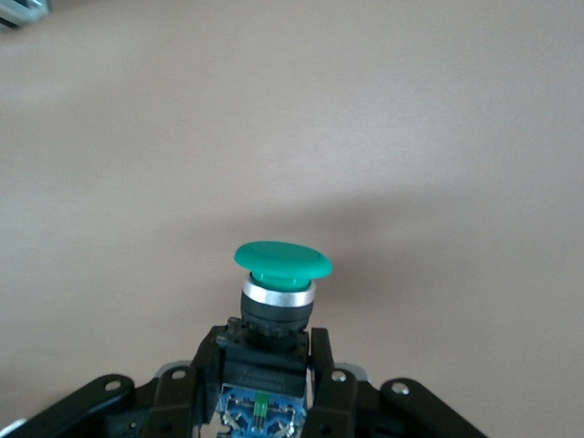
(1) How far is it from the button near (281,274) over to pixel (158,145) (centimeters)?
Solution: 30.6 cm
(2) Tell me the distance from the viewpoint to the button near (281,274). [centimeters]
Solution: 13.1 cm
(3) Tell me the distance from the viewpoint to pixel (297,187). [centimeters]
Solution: 36.8 cm
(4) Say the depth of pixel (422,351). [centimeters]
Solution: 37.0 cm
